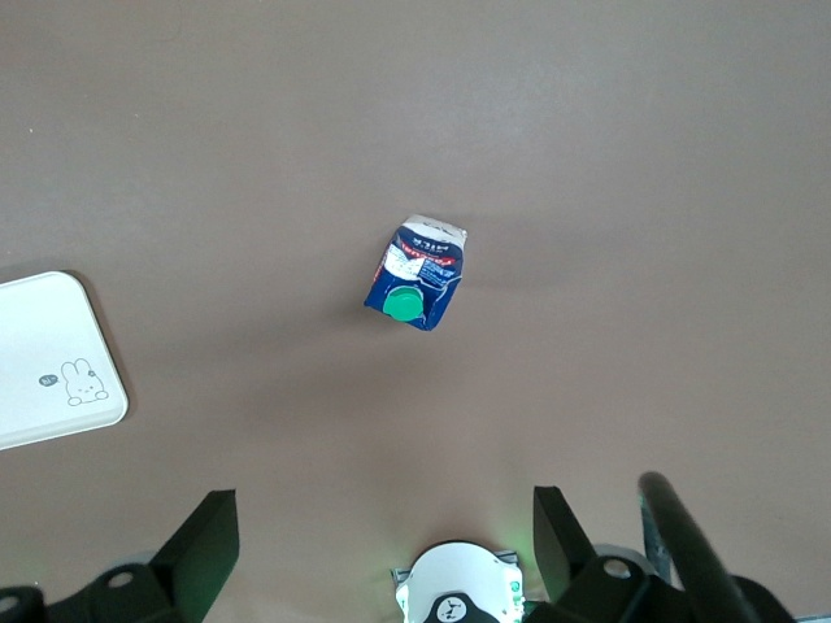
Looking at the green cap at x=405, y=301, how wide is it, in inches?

1.4 inches

